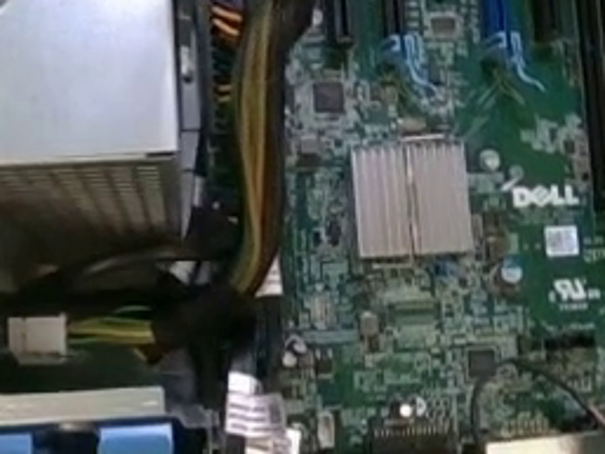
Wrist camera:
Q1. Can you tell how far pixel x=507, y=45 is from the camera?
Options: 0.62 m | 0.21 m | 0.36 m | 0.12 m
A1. 0.36 m

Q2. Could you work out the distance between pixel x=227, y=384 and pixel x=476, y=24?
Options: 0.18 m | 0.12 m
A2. 0.18 m

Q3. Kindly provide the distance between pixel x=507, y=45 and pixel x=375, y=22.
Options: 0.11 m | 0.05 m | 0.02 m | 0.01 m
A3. 0.05 m

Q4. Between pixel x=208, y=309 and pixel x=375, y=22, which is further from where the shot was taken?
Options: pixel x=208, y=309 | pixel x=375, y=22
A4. pixel x=375, y=22

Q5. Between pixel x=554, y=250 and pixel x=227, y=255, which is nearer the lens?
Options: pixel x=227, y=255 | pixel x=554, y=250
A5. pixel x=227, y=255

